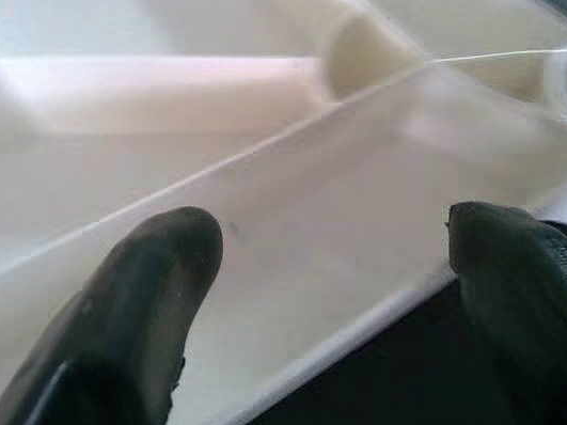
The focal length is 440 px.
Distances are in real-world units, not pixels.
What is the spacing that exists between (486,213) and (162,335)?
0.063 m

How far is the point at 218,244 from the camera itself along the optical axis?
98mm

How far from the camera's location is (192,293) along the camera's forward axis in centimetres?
8.3

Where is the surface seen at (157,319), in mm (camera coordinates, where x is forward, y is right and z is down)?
(66, -19, 16)

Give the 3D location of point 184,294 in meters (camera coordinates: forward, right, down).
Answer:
(0.078, -0.018, 0.015)

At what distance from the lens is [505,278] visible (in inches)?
2.86

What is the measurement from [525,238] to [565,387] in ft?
0.076

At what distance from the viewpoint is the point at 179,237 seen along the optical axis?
0.080m

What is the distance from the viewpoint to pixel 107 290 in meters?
0.062

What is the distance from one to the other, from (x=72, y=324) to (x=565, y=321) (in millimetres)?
67

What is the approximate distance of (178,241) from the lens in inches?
3.10

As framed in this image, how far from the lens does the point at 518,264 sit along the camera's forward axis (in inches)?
2.75

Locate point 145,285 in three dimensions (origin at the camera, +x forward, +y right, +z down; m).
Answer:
(0.065, -0.021, 0.011)

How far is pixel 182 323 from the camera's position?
0.253 ft

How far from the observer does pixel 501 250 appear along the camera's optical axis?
0.245 ft
